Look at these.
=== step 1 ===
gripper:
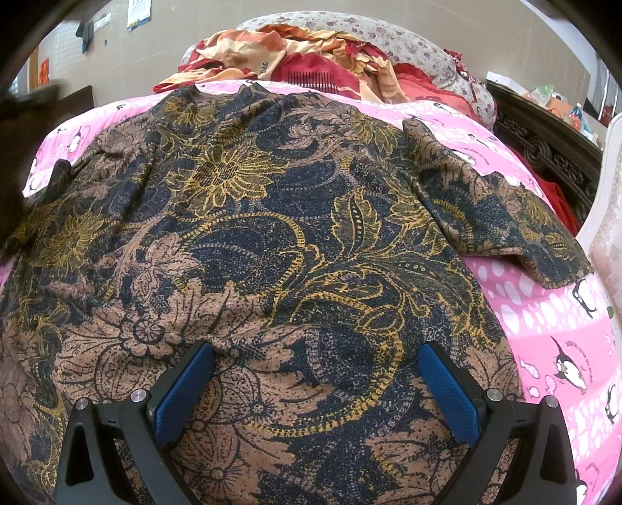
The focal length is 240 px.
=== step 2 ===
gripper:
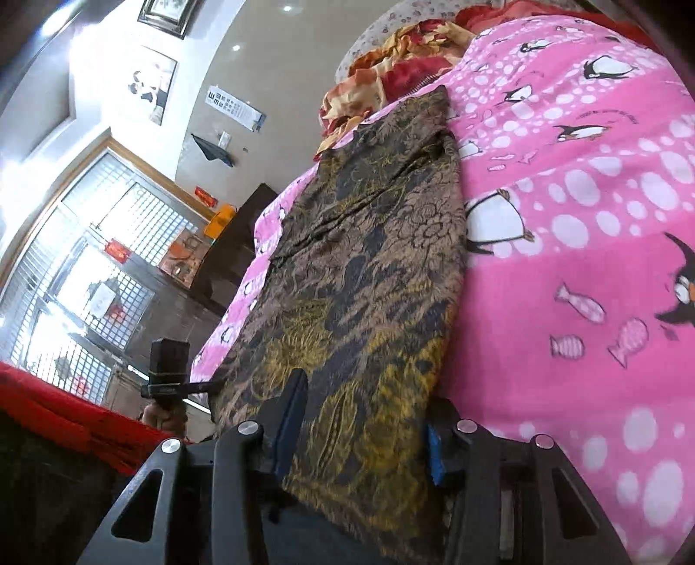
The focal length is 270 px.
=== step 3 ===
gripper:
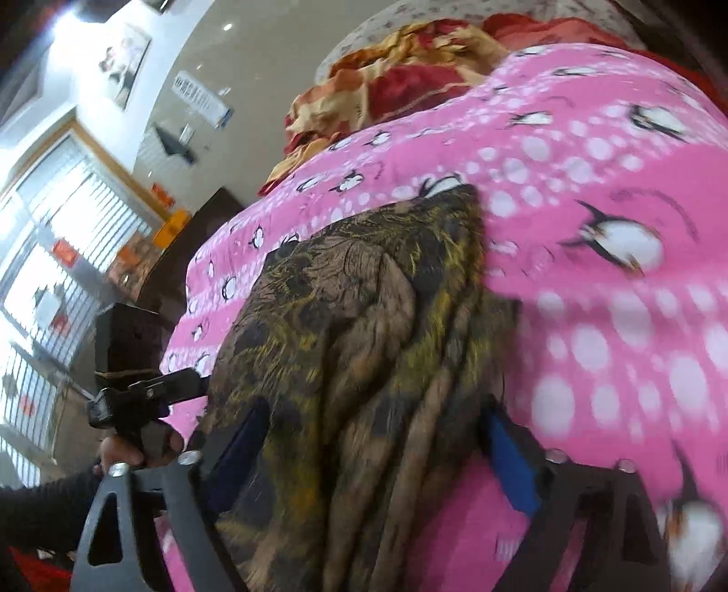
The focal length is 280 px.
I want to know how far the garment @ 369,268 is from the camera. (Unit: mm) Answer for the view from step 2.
About 209 millimeters.
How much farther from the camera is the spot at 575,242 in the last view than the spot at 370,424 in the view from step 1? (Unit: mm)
26 millimeters.
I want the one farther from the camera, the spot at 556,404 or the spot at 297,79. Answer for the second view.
The spot at 297,79.
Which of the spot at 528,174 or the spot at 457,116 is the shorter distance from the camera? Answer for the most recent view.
The spot at 528,174.
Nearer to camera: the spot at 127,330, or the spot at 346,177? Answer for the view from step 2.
The spot at 346,177.
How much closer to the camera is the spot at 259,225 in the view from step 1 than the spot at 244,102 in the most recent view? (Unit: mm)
918 millimeters.
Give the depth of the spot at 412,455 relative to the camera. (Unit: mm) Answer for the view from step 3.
About 93 millimeters.
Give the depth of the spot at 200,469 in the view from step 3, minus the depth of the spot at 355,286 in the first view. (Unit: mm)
-64 millimeters.
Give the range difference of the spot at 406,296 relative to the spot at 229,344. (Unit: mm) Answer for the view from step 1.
About 22 millimeters.
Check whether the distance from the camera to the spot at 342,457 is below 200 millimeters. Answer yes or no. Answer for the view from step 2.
Yes.
